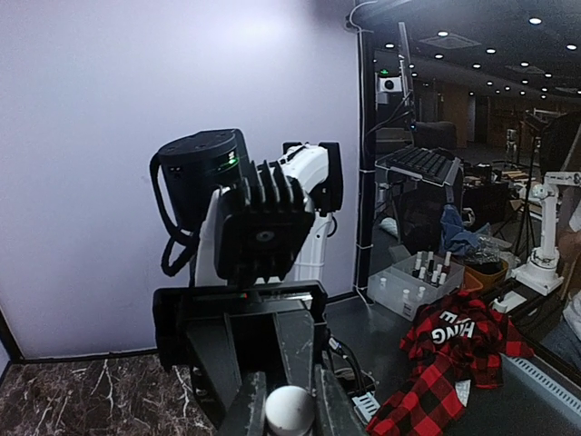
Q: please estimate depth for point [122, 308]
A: 670 mm
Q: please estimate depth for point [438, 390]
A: 460 mm
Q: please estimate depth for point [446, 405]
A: 438 mm
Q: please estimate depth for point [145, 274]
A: 666 mm
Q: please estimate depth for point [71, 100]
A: 506 mm
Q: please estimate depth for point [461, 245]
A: 1306 mm
